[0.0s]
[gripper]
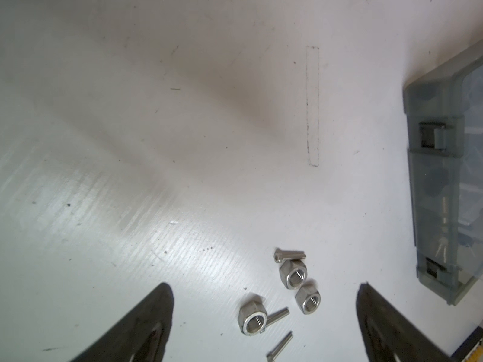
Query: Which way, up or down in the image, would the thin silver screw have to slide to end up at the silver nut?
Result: up
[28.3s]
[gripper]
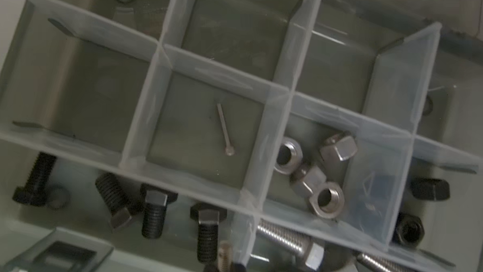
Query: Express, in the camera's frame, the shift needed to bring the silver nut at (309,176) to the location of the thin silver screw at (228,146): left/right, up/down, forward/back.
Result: left by 5.2 cm / up by 1.7 cm / forward by 1.5 cm
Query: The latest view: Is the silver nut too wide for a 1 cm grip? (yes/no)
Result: yes
